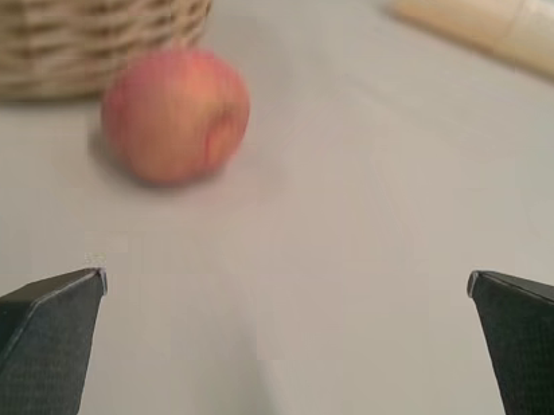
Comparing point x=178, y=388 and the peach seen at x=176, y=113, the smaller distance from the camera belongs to point x=178, y=388.
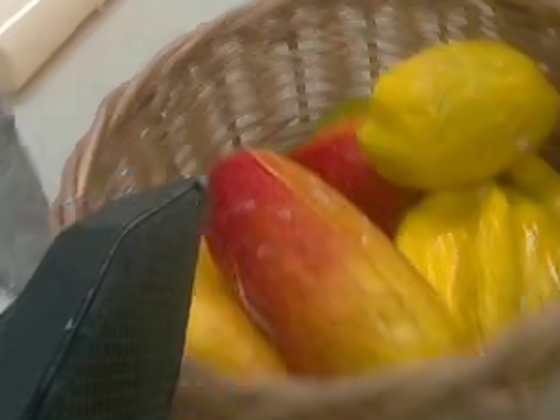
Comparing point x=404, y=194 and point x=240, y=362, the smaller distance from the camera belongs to point x=240, y=362.
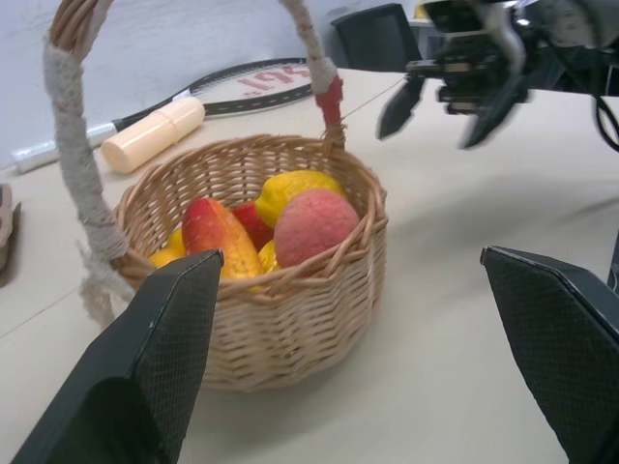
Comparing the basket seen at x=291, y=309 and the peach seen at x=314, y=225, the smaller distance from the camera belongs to the basket.
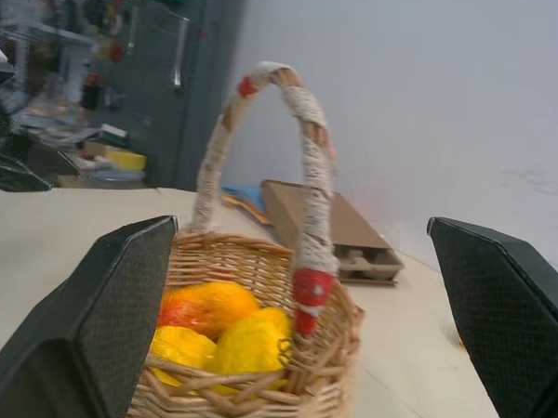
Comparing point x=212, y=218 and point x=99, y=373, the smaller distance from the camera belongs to point x=99, y=373.
